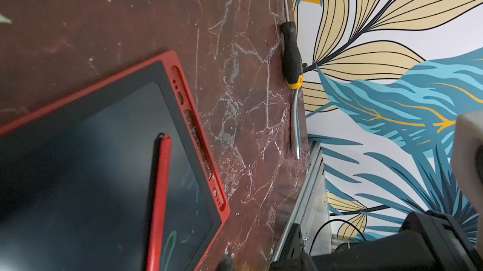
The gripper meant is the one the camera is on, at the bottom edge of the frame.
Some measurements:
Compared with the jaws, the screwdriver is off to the right.
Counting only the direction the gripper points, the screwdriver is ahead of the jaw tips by 0.290 m.
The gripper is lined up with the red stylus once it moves 0.064 m left and 0.002 m up.
